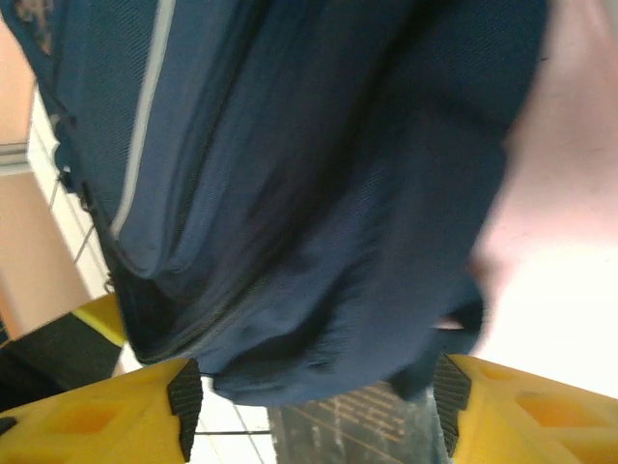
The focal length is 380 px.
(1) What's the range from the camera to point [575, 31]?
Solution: 11.7 centimetres
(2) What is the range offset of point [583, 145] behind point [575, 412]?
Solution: 5.9 centimetres
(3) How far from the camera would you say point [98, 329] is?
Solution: 21.5 centimetres
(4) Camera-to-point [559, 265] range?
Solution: 15.0 centimetres
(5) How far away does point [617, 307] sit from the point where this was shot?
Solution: 14.2 centimetres
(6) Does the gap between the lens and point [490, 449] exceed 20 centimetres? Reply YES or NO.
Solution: NO
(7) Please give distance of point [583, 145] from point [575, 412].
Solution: 9.5 centimetres
